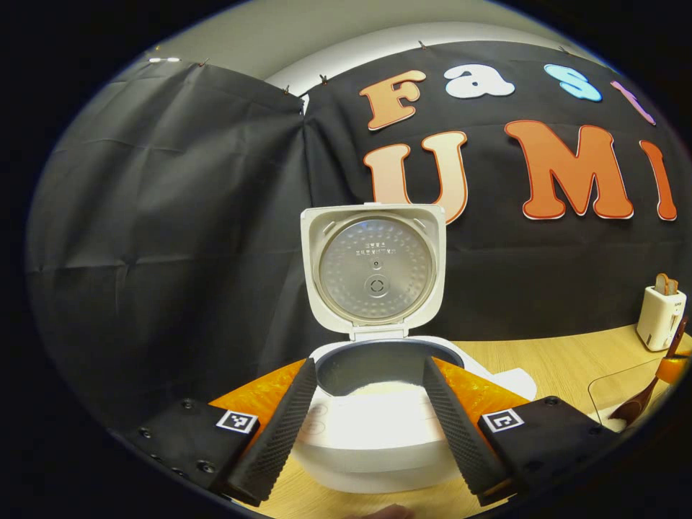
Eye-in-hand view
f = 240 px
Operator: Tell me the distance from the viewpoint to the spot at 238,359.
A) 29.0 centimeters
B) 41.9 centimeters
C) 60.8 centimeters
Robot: C) 60.8 centimeters
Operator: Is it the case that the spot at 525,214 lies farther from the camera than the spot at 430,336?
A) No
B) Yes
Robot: B) Yes
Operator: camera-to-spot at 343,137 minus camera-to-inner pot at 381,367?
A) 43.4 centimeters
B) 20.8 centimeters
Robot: A) 43.4 centimeters
